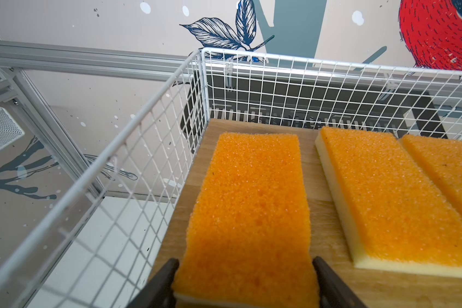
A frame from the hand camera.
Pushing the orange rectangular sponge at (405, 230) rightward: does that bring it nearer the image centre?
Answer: no
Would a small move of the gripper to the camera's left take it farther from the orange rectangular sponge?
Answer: yes
